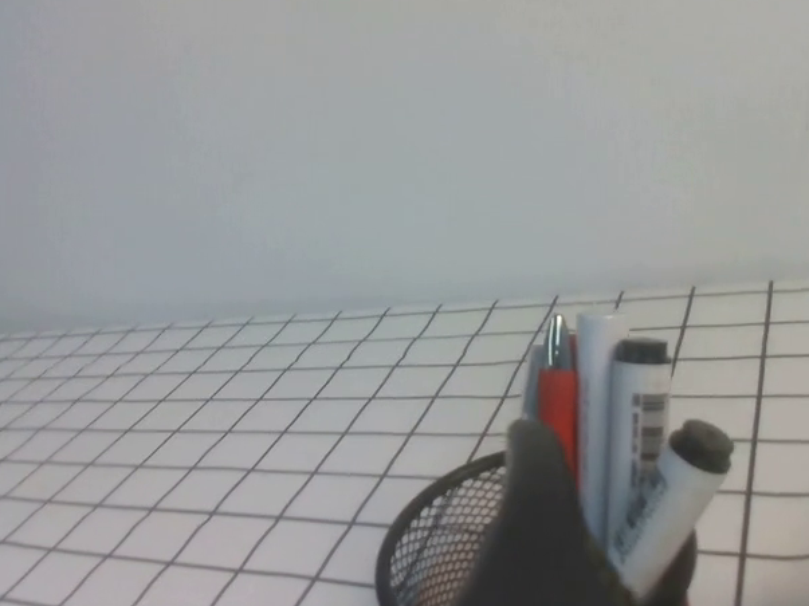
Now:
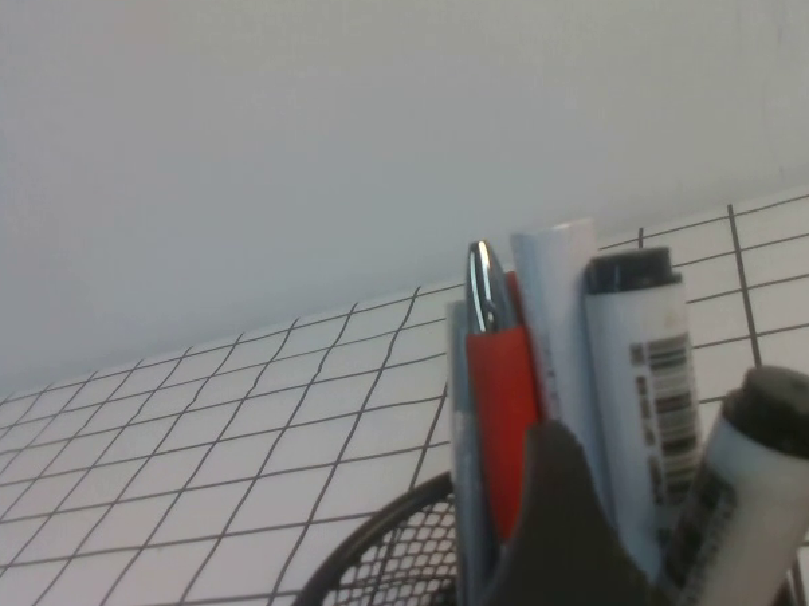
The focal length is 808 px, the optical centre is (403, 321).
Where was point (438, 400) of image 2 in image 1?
[498, 399]
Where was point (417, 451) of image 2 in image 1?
[477, 436]
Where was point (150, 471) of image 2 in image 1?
[258, 412]
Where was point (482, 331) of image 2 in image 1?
[549, 367]
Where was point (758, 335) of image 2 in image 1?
[763, 396]
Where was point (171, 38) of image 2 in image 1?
[332, 65]
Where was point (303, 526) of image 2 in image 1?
[379, 477]
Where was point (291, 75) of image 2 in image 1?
[424, 112]
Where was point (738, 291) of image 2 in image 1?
[758, 357]
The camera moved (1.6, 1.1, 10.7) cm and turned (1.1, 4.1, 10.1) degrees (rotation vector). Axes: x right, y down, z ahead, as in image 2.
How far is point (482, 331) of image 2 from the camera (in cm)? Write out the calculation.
In image 1: (549, 367)
Lens distortion: small
Corrected for the turn = (549, 367) rotated by (-1.1, -4.1, -10.1) degrees = (497, 361)
Parallax in y = 361 - 331 = 30 px
Pixels from centre = 361 - 321 = 40 px
Depth = (focal length * move down - pixels from centre * move ahead) / parallax = (808 * 1.1 - 40 * 10.7) / 30 = (888.8 - 428) / 30 = 460.8 / 30 = 15.4 cm
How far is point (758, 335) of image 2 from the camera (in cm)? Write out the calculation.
In image 1: (763, 396)
Lens distortion: small
Corrected for the turn = (763, 396) rotated by (-1.1, -4.1, -10.1) degrees = (705, 352)
Parallax in x = 705 - 758 = -53 px
Pixels from centre = 705 - 403 = 302 px
Depth = (focal length * move right - pixels from centre * move ahead) / parallax = (808 * 1.6 - 302 * 10.7) / (-53) = (1292.8 - 3231.4) / (-53) = -1938.6 / (-53) = 36.6 cm
